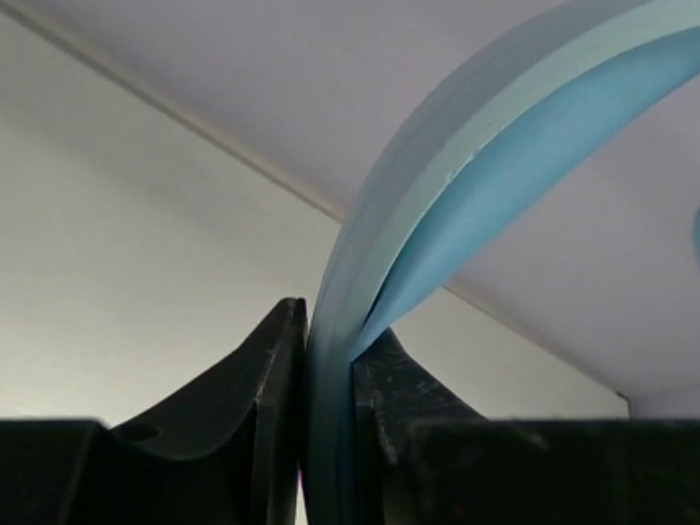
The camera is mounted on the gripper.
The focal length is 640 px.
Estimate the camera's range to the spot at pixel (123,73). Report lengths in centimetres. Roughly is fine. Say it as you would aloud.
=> fifty-four centimetres
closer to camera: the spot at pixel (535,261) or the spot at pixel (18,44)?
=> the spot at pixel (18,44)
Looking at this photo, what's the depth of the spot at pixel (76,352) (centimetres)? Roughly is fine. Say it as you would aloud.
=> forty-three centimetres
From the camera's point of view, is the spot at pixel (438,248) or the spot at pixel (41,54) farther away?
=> the spot at pixel (41,54)
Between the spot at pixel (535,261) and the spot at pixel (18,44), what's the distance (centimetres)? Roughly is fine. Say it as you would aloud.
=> fifty-four centimetres
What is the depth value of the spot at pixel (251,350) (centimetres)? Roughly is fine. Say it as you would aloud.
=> eleven centimetres
